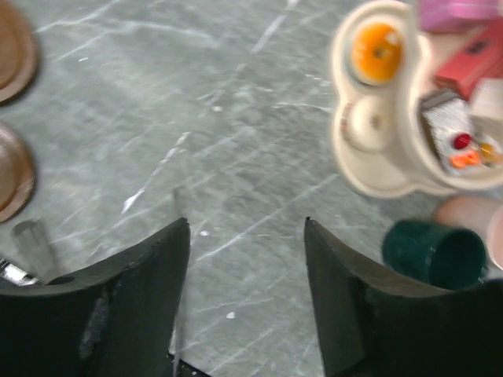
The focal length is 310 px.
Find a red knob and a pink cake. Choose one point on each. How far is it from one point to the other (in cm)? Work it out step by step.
Red knob: at (461, 140), depth ≈ 22.8 cm
Pink cake: at (442, 16), depth ≈ 23.4 cm
Offset across the image ≈ 9.7 cm
Depth offset = 23.4 − 22.8 = 0.6 cm
Total distance = √(offset across the image² + depth offset²) = √(9.7² + 0.6²) = 9.7 cm
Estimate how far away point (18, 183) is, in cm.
29.6
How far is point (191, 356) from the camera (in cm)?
36.2
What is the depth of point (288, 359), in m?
0.396
